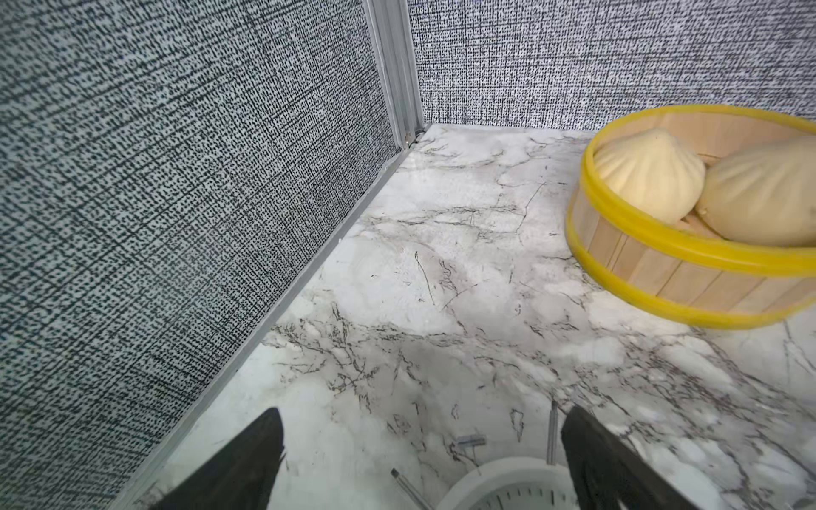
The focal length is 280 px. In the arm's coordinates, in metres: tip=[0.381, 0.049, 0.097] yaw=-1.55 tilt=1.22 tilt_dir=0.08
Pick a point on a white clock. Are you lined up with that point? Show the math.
White clock: pixel (508, 485)
Going straight down, the gripper lands at: (442, 476)
Offset right in the picture ≈ 0.031 m
Offset up in the picture ≈ -0.011 m
Picture right, in the arm's axes = (cos(yaw), sin(yaw)) = (cos(-1.55), sin(-1.55)) = (0.021, -1.000)
Picture up, in the arm's axes = (-sin(yaw), cos(yaw)) = (1.000, 0.021)
Move = offset right · picture right + offset up · picture up = 0.031 · (0.021, -1.000) + (-0.011) · (1.000, 0.021) = (-0.010, -0.031) m
Target = tip + move = (0.381, 0.049) + (-0.010, -0.031) = (0.371, 0.018) m
Distance to move = √((-0.010)² + (-0.031)²) = 0.033 m
Lined up (within 0.02 m)? 0.033 ≥ 0.02, so no
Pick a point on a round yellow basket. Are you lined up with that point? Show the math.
Round yellow basket: pixel (706, 287)
Going straight down, the gripper lands at: (442, 476)
Offset right in the picture ≈ 0.166 m
Offset up in the picture ≈ 0.076 m
Picture right, in the arm's axes = (cos(yaw), sin(yaw)) = (cos(-1.55), sin(-1.55)) = (0.021, -1.000)
Picture up, in the arm's axes = (-sin(yaw), cos(yaw)) = (1.000, 0.021)
Move = offset right · picture right + offset up · picture up = 0.166 · (0.021, -1.000) + 0.076 · (1.000, 0.021) = (0.079, -0.164) m
Target = tip + move = (0.381, 0.049) + (0.079, -0.164) = (0.460, -0.115) m
Distance to move = √(0.079² + (-0.164)²) = 0.182 m
Lined up (within 0.02 m)? 0.182 ≥ 0.02, so no
